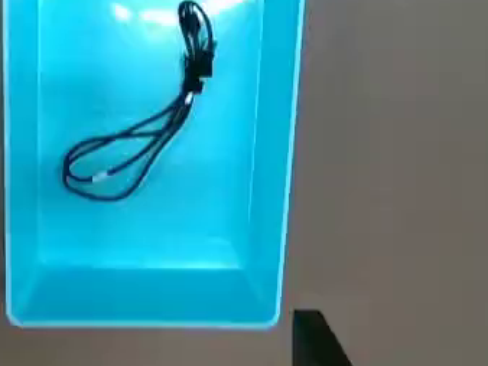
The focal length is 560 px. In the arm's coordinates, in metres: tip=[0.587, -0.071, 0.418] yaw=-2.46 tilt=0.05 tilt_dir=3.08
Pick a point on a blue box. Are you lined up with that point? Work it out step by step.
Blue box: pixel (147, 294)
Where the gripper would land: (140, 113)
Gap right in the image ≈ 0.006 m
Gap up in the image ≈ -0.172 m
Image right, in the arm's axes = (cos(yaw), sin(yaw)) = (cos(-2.46), sin(-2.46)) = (-0.777, -0.630)
Image up, in the arm's axes = (-sin(yaw), cos(yaw)) = (0.630, -0.777)
Move = gap right × image right + gap up × image up = 0.006 × (-0.777, -0.630) + (-0.172) × (0.630, -0.777) = (-0.113, 0.130) m
New position = tip + move = (0.587, -0.071) + (-0.113, 0.130) = (0.474, 0.059) m
Distance to move = √((-0.113)² + 0.130²) = 0.172 m
Lined up (within 0.02 m)? 0.172 ≥ 0.02, so no
